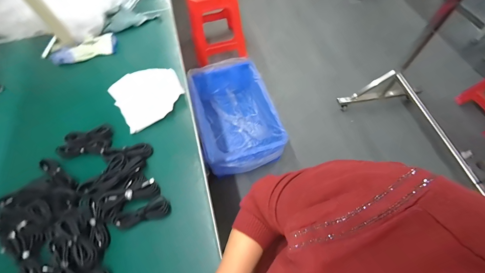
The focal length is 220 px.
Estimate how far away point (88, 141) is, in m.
0.52
